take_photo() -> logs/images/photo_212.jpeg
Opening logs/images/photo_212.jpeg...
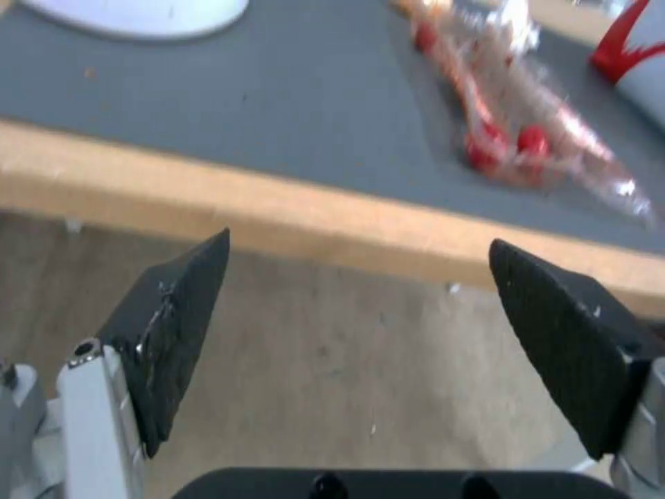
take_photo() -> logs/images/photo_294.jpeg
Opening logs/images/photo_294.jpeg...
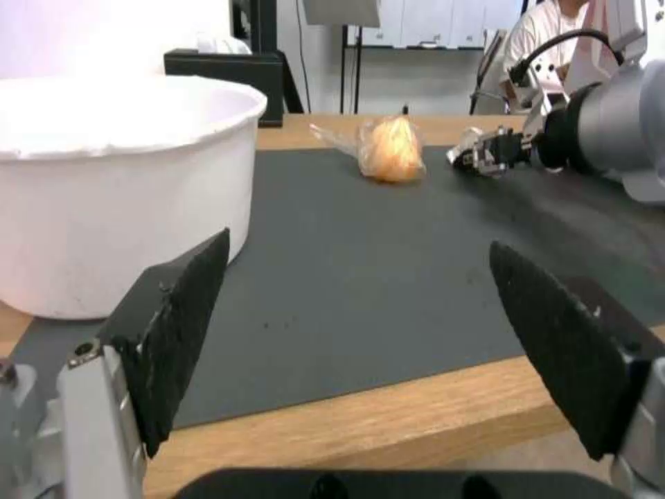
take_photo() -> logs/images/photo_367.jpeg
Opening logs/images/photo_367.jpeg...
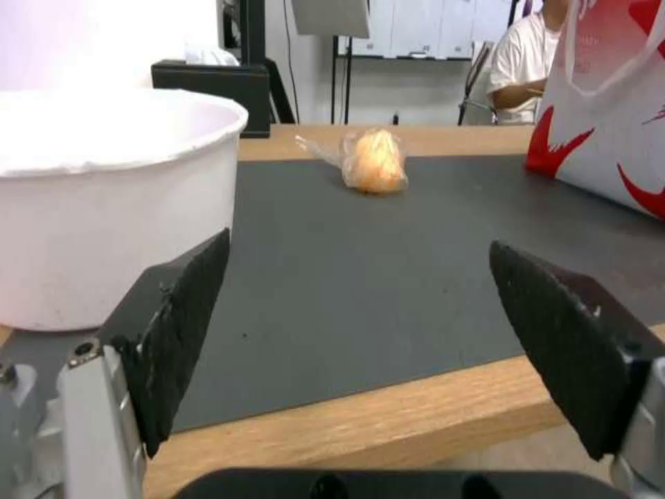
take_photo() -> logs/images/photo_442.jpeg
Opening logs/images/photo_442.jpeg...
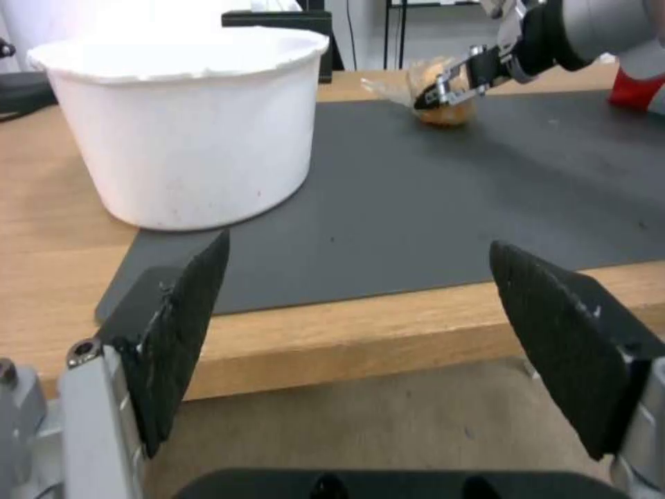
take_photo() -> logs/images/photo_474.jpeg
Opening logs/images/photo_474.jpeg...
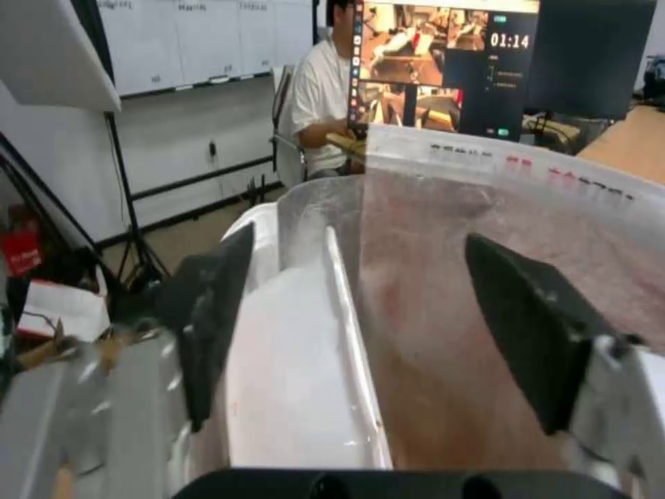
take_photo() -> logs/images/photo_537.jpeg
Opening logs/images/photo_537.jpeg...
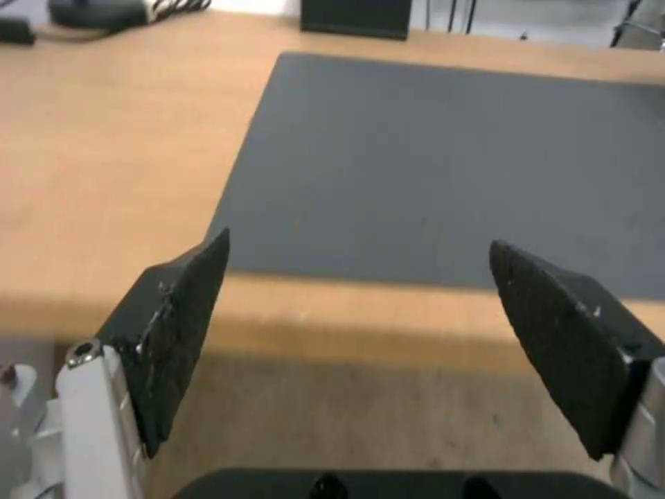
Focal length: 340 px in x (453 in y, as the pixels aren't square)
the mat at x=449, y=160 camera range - 315 millimetres
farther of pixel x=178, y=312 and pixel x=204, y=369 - Pixel x=204, y=369
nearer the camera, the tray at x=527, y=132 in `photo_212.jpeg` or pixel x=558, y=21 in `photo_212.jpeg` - The tray at x=527, y=132 in `photo_212.jpeg`
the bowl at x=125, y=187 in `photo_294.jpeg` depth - 192 millimetres
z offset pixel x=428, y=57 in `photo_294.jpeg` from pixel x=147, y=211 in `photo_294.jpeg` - 2791 millimetres
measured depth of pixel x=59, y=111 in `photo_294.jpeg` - 309 millimetres
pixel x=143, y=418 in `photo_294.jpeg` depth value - 80 millimetres
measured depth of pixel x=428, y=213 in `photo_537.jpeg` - 256 millimetres
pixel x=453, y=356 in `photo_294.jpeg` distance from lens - 213 millimetres
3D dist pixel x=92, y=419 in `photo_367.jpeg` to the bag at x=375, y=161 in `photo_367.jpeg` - 400 millimetres
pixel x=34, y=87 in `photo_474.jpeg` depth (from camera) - 1278 millimetres
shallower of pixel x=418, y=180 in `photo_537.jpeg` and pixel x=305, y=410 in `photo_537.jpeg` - Pixel x=418, y=180 in `photo_537.jpeg`
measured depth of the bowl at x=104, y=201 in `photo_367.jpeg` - 196 millimetres
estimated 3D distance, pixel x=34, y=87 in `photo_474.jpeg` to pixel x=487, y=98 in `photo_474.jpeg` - 1675 millimetres
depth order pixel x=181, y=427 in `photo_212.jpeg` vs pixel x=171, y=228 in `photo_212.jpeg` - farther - Pixel x=181, y=427 in `photo_212.jpeg`
